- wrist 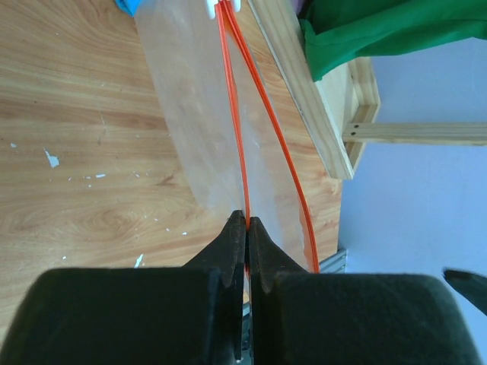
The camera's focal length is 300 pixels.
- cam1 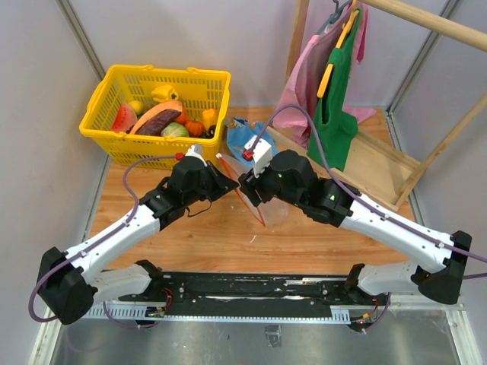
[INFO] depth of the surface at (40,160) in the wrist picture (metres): 0.240
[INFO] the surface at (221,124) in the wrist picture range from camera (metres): 0.376
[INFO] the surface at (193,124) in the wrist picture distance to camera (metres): 0.349
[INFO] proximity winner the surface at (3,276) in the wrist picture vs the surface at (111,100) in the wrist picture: surface at (3,276) in the wrist picture
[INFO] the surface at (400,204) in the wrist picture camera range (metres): 0.698
